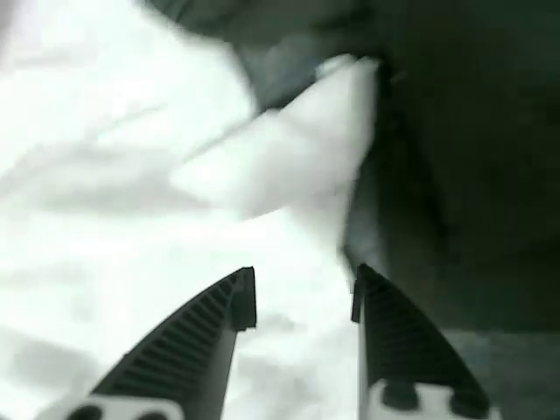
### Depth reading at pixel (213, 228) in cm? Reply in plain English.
Seen from the camera, pixel (213, 228) lies at a depth of 17.7 centimeters.

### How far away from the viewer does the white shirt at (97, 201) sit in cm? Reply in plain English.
In this image, the depth of the white shirt at (97, 201) is roughly 18.5 centimeters.

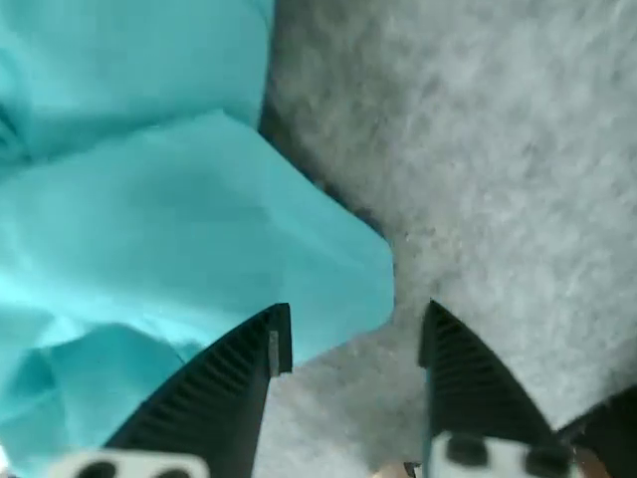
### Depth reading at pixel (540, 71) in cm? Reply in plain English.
Seen from the camera, pixel (540, 71) lies at a depth of 13.8 centimeters.

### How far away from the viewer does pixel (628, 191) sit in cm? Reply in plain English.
In this image, the depth of pixel (628, 191) is roughly 16.3 centimeters.

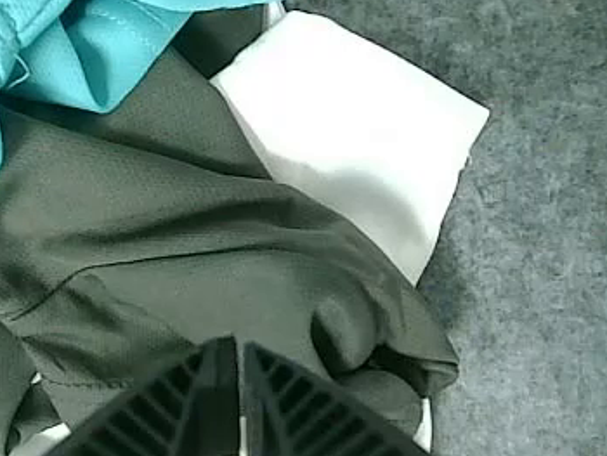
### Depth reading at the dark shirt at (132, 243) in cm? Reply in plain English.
Seen from the camera, the dark shirt at (132, 243) lies at a depth of 21.1 centimeters.

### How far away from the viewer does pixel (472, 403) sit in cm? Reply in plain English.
In this image, the depth of pixel (472, 403) is roughly 25.6 centimeters.

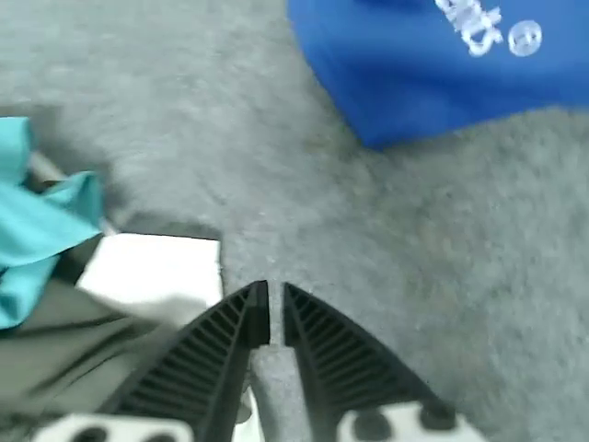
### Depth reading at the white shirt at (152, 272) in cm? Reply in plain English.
Seen from the camera, the white shirt at (152, 272) lies at a depth of 24.1 centimeters.

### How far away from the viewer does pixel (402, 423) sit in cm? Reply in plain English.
In this image, the depth of pixel (402, 423) is roughly 7.4 centimeters.

